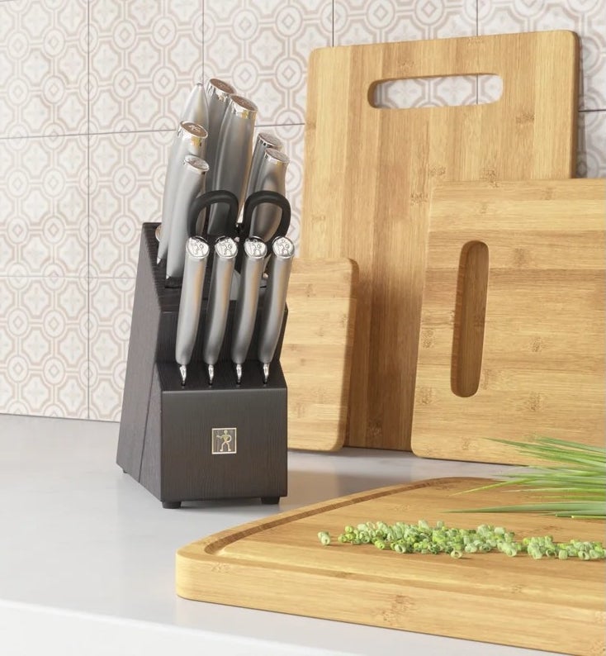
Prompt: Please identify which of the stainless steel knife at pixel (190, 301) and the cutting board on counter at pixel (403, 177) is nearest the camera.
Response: the stainless steel knife

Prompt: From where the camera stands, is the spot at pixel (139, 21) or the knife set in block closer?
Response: the knife set in block

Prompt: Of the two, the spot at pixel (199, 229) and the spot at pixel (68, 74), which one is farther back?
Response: the spot at pixel (68, 74)

